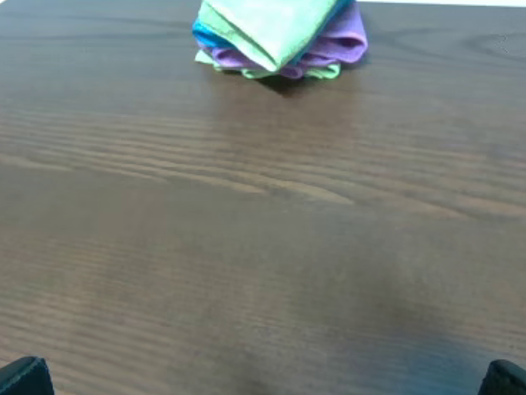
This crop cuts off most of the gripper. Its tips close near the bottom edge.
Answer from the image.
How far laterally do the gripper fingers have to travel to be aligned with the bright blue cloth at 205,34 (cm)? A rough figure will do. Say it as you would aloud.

left by five centimetres

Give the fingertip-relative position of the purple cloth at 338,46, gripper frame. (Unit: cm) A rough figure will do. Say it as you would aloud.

right by seven centimetres; up by three centimetres; forward by thirty-eight centimetres

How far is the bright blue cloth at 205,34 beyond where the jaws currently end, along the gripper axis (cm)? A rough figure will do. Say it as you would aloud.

thirty-eight centimetres

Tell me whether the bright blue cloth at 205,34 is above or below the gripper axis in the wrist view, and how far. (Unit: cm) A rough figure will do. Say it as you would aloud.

up by four centimetres

